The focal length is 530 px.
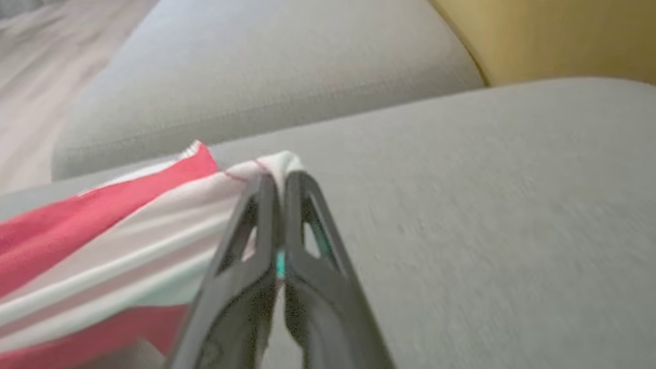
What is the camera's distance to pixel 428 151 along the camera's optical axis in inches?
15.36

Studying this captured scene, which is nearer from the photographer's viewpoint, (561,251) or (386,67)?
(561,251)

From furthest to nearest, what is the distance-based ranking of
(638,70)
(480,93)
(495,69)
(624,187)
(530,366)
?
(495,69), (638,70), (480,93), (624,187), (530,366)

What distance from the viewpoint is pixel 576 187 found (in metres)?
0.331

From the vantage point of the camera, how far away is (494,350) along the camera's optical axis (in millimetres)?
250

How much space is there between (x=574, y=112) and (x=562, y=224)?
0.461 feet

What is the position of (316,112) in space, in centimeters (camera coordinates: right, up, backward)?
(-1.4, 8.3, -60.8)

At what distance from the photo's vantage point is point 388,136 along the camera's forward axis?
1.384ft

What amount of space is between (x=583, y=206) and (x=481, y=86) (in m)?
0.349

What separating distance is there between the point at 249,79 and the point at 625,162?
1.384 ft

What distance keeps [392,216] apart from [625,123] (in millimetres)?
189

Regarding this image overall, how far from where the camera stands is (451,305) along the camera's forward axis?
0.272 m

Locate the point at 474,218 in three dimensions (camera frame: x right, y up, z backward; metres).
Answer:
(0.085, -0.019, -0.322)

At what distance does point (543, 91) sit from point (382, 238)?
230 millimetres

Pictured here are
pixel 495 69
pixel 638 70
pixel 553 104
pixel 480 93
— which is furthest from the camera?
pixel 495 69

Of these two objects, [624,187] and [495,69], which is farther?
[495,69]

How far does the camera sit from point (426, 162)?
1.239 feet

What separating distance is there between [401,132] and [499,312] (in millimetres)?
191

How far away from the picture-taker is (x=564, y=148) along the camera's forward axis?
1.214 feet

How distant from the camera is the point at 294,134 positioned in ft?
1.566

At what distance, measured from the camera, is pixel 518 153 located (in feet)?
1.217

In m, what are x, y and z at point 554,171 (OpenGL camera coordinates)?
(0.142, 0.009, -0.350)

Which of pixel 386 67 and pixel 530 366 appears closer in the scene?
pixel 530 366
